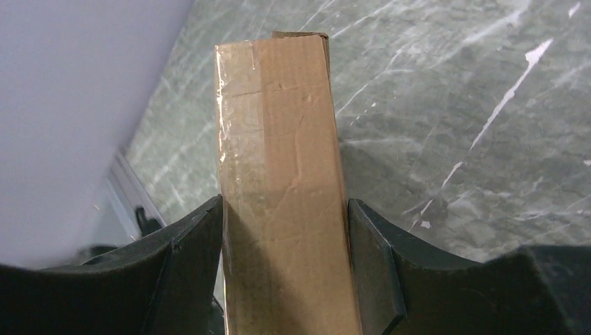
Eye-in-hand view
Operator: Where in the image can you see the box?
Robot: 282,139
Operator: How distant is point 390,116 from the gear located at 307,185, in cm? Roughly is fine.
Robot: I can't answer that: there isn't a gear in the photo.
